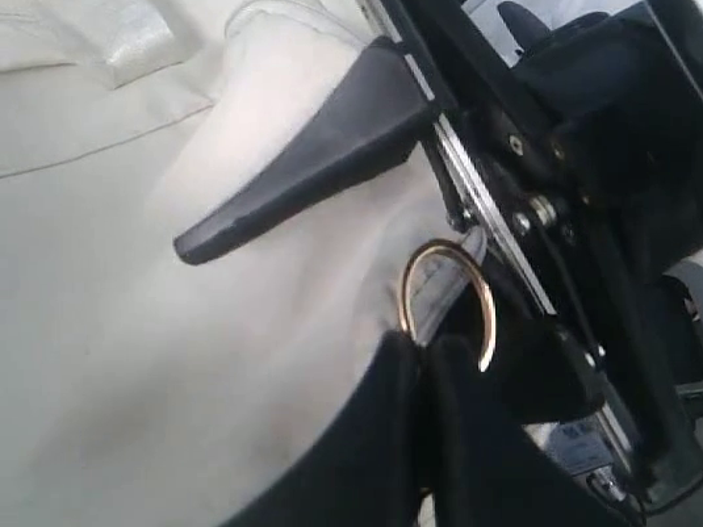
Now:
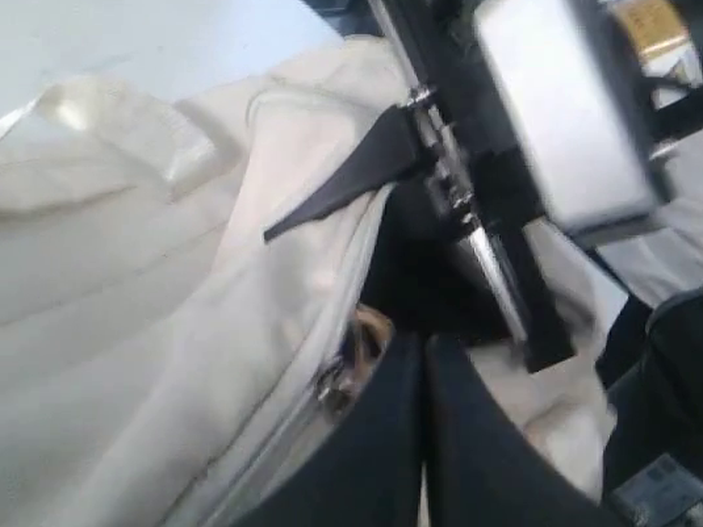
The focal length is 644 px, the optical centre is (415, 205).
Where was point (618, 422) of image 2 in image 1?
hidden
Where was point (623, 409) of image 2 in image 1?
hidden
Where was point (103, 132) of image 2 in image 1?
out of view
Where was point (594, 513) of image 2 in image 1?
on the gripper
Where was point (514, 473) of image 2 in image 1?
on the gripper
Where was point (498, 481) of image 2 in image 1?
on the gripper
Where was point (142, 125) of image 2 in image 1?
out of view
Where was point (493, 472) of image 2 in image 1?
on the gripper
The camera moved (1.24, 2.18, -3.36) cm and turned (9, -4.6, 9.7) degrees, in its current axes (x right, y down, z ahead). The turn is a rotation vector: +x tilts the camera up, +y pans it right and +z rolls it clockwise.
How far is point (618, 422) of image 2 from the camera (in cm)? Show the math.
Match in image 1: hidden, so can't triangulate
Depth by eye: about 49.1 cm
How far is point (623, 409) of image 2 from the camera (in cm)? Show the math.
Match in image 1: hidden, so can't triangulate
Depth by eye: about 48.8 cm
